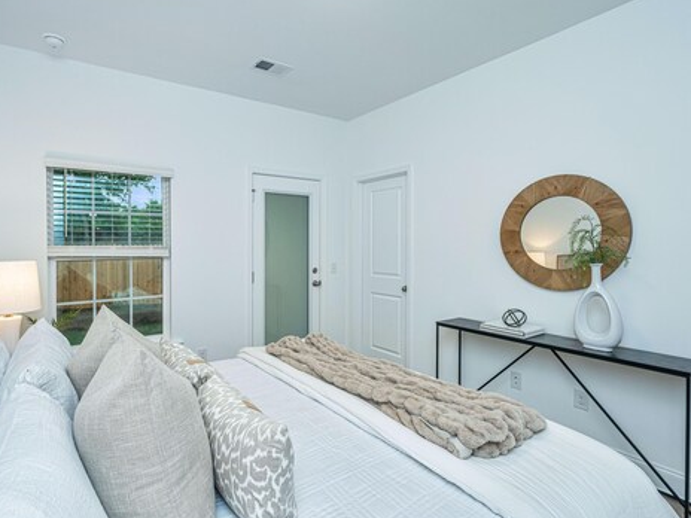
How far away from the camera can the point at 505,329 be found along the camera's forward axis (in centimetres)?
271

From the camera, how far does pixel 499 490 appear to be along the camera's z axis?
3.69ft

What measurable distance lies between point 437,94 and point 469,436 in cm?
289

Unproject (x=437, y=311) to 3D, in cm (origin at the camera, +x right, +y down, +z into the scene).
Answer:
(75, 45, 340)

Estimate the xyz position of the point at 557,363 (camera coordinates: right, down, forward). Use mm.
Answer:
(1367, 690, 2733)

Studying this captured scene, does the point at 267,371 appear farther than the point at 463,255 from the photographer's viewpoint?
No

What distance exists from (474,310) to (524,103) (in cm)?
155

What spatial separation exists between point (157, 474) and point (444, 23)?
8.98ft

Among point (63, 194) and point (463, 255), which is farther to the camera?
point (463, 255)

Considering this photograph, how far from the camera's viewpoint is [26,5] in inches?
76.5

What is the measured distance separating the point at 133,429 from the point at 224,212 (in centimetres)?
275

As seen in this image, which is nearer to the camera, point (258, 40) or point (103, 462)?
point (103, 462)

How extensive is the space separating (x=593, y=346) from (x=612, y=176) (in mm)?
1010

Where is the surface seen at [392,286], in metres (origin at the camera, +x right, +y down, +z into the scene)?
(0.43, 0.27, 3.85)

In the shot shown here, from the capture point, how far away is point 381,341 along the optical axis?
3942mm

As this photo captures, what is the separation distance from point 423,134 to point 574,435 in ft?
8.71

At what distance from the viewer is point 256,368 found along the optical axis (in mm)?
2127

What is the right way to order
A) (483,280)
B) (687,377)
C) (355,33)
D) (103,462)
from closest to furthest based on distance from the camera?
(103,462), (687,377), (355,33), (483,280)

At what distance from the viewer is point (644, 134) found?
7.83ft

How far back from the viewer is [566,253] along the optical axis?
8.79ft

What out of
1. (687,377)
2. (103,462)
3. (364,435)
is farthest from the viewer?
(687,377)

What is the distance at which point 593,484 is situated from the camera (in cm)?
122

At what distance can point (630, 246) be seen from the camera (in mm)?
2429
